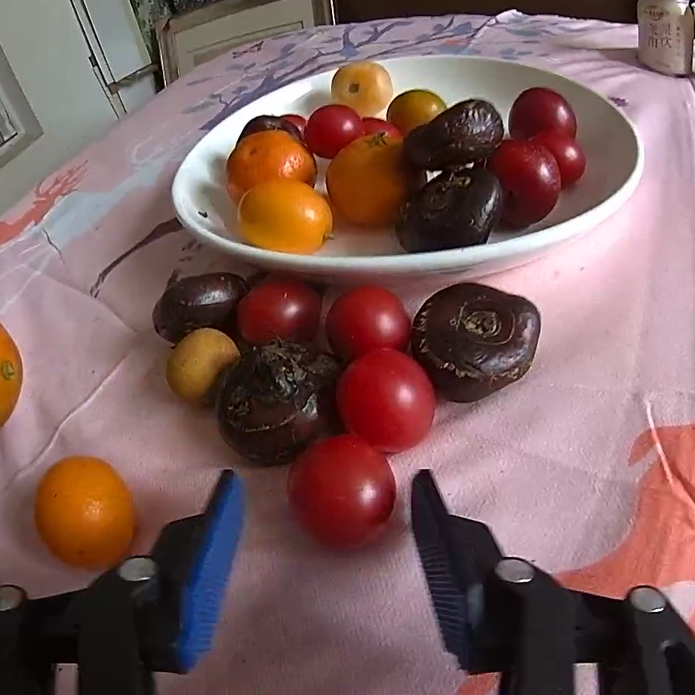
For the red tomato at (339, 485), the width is 1.1 inches.
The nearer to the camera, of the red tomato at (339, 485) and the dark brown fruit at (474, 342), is the red tomato.
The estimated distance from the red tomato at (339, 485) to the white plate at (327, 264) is 3.0 inches.
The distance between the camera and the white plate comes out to 6.1 inches.
